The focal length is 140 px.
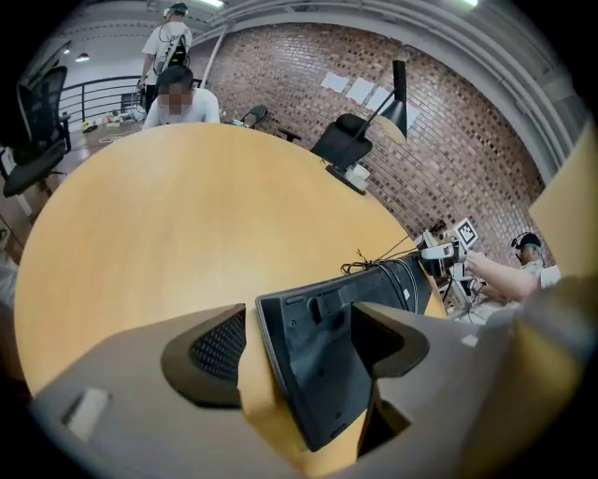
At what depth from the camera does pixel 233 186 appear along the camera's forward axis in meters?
0.203

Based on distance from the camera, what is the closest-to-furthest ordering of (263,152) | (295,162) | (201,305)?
(201,305)
(263,152)
(295,162)

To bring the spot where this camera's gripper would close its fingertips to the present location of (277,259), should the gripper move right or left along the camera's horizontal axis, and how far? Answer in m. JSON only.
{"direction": "left", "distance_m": 0.031}

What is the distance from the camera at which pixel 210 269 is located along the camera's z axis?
0.374ft

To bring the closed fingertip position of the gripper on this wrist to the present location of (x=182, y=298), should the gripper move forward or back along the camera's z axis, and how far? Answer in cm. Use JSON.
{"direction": "back", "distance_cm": 2.3}

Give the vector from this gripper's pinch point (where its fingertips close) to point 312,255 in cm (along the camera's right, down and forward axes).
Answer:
(1.1, -2.8, 7.6)

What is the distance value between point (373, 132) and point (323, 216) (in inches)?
63.87

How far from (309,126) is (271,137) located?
4.693 feet

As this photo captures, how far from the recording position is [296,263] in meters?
0.165

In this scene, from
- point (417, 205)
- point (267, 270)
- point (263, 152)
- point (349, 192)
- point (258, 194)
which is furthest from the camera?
point (417, 205)

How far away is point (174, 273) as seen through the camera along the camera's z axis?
0.095m

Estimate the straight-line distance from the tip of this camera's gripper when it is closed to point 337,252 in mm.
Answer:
124

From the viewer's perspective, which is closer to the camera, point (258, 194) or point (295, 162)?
point (258, 194)

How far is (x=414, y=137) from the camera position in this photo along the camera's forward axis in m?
1.001

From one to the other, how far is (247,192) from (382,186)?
5.361 feet

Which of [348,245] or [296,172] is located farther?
[296,172]

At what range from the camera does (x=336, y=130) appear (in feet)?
3.580

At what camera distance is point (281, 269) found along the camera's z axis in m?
0.150

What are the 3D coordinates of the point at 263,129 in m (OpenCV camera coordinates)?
(-0.565, -1.731, 1.912)

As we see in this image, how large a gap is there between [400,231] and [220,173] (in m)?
0.633

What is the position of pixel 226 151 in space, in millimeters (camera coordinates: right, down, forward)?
(-165, -199, 276)

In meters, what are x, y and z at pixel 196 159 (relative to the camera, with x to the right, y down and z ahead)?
(-0.187, -0.143, 0.207)

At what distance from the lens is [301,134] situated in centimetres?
163.9

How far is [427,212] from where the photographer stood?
3.956 feet

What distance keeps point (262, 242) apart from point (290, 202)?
0.371ft

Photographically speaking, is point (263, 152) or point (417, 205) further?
point (417, 205)
